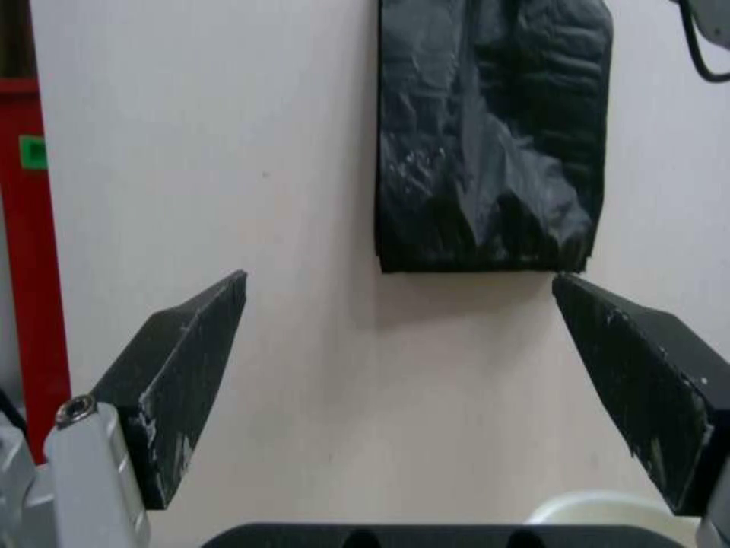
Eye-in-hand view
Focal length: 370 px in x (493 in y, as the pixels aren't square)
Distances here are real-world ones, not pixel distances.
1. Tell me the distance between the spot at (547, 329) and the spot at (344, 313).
32.2 cm
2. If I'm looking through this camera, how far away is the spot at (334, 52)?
49.0 cm
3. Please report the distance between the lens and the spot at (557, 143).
48.5 cm
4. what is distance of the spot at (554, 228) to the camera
49.0 cm
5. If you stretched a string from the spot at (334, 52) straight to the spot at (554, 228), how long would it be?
33.9 cm
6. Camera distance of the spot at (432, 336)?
57.0 cm
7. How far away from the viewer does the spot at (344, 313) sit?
54.9 cm
